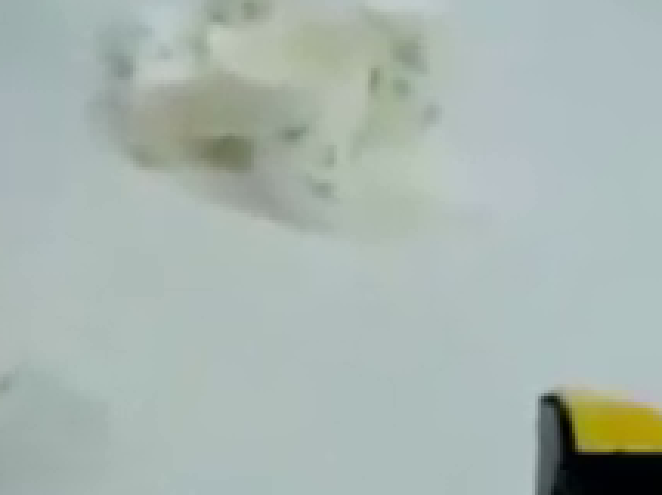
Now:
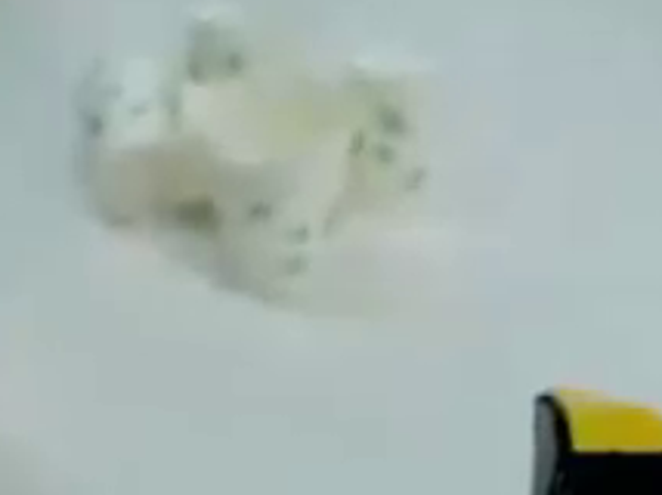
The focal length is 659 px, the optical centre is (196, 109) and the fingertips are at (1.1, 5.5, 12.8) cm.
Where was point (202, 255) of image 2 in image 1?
[228, 187]
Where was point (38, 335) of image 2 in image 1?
[75, 263]
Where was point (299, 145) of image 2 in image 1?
[323, 77]
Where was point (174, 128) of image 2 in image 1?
[201, 67]
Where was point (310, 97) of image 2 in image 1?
[332, 34]
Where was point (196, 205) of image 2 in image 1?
[221, 142]
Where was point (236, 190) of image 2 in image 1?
[267, 115]
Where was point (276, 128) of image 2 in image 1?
[301, 63]
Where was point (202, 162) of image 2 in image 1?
[230, 95]
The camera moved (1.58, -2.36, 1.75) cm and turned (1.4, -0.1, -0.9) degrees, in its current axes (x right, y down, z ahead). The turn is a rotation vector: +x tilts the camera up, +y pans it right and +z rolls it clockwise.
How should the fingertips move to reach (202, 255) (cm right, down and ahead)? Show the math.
In image 1: (228, 187)
Lens distortion: small
Corrected for the turn = (228, 187) rotated by (-1.4, 0.1, 0.9) degrees = (228, 204)
Disparity in y = 204 - 255 = -51 px
Pixels from centre = 204 - 109 = 95 px
Depth = (focal length * move down - pixels from centre * move ahead) / disparity = (659 * (-2.36) - 95 * 1.75) / (-51) = (-1555.24 - 166.25) / (-51) = -1721.49 / (-51) = 33.8 cm
Right of the camera = (x - centre x) * depth / focal length = (202 - 196) * 33.8 / 659 = 0.3 cm
Down from the camera = (y - centre y) * depth / focal length = (255 - 109) * 33.8 / 659 = 7.5 cm
Offset = (right, down, depth) - fingertips = (0.3, 7.5, 33.8) - (1.1, 5.5, 12.8) = (-0.8, 2.0, 21.0) cm
Between the fingers? no
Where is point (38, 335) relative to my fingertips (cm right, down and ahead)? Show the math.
In image 1: (75, 263)
Lens distortion: too large to triangulate
Estimated depth ~ 29.3 cm
Right of the camera ~ -7.5 cm
Down from the camera ~ 10.7 cm
Offset = (right, down, depth) - fingertips = (-7.5, 10.7, 29.3) - (1.1, 5.5, 12.8) = (-8.6, 5.2, 16.5) cm
Between the fingers? no
